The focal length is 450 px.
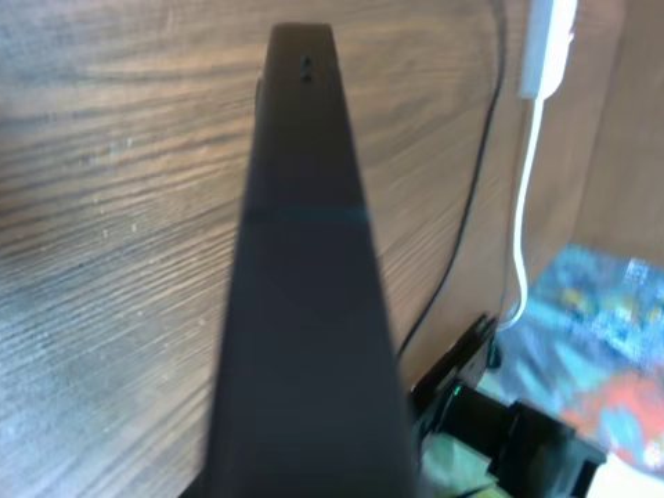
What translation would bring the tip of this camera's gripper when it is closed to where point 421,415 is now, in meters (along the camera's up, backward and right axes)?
(-0.134, -0.363, 0.097)

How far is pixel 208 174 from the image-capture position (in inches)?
8.45

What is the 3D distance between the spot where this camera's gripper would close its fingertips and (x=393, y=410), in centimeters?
5.6

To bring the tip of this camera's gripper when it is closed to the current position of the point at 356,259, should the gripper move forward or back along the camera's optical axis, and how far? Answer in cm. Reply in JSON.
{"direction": "back", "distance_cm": 3.8}

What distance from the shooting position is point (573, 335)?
0.985m

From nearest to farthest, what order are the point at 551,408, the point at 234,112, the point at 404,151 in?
the point at 234,112, the point at 404,151, the point at 551,408

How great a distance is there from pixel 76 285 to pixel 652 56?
0.876 meters

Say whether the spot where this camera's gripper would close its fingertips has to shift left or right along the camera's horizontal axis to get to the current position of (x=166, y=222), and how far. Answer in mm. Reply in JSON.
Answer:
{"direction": "left", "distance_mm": 69}

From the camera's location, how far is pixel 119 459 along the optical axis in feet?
0.730

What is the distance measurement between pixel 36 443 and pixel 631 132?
917 millimetres

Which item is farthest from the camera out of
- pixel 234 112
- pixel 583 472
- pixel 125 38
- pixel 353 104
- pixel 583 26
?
pixel 583 26

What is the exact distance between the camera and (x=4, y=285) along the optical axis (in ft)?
0.522

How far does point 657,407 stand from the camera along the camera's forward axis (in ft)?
3.077

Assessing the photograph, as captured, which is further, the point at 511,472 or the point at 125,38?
the point at 511,472

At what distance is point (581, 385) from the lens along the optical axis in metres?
1.013

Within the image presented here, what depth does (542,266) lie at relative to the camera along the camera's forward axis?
30.85 inches

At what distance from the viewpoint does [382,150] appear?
322 millimetres

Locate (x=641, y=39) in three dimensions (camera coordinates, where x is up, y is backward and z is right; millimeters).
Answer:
(327, -730, 482)

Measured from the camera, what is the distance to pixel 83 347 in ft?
0.624

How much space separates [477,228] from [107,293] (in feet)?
1.354

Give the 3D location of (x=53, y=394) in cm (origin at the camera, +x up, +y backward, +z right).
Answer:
(-6.3, -18.5, -12.1)

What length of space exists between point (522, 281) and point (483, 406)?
9.00 inches

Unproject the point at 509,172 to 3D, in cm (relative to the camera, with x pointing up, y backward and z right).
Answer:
(8.9, -53.4, 20.5)

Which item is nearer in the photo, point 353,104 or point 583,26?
point 353,104

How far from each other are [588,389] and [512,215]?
0.641 m

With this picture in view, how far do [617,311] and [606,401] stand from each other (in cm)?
21.7

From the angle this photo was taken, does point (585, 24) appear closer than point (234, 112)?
No
